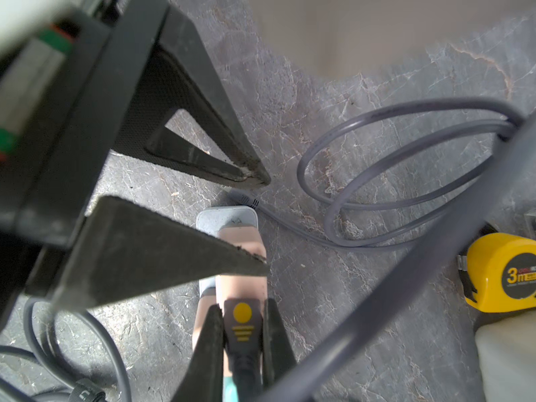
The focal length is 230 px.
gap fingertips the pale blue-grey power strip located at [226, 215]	73 millimetres.
